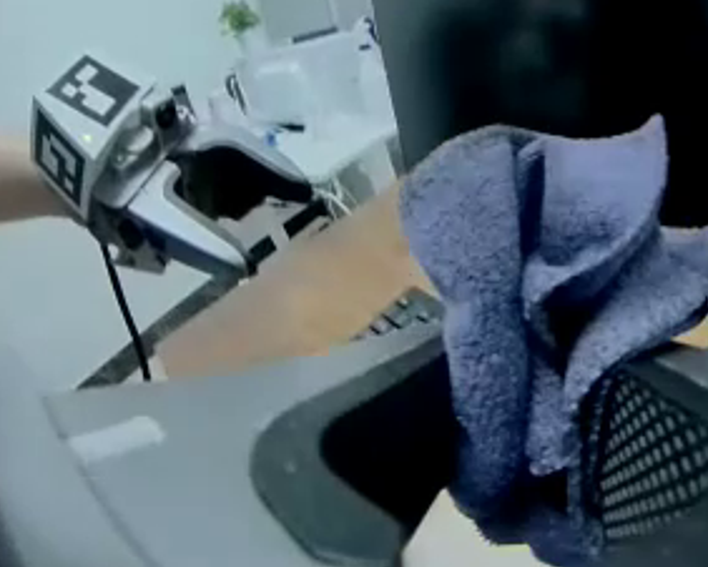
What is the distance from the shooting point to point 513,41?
28.0cm

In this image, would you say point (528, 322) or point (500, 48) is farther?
point (500, 48)

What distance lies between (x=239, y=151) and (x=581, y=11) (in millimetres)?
307

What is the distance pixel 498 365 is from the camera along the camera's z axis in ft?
0.28

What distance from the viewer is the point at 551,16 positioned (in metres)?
0.23

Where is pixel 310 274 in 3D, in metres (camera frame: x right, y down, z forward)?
(-0.068, -0.013, 0.647)

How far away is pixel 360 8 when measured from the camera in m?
1.44

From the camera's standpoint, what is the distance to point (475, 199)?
90 millimetres

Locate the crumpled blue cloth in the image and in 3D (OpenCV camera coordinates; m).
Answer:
(543,282), at (0.042, 0.002, 0.082)

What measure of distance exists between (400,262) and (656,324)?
0.52 metres

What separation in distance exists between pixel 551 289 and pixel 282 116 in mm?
1334

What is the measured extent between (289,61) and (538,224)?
120.7 centimetres

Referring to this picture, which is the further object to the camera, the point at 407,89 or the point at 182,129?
the point at 407,89

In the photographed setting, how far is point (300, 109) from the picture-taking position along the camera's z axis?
1069mm

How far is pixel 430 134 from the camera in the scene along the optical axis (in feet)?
1.51

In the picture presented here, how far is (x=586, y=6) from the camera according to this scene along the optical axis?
202 mm

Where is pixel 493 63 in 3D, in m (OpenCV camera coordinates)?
(0.125, -0.214, 0.315)

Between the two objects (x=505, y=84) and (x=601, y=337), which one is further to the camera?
(x=505, y=84)
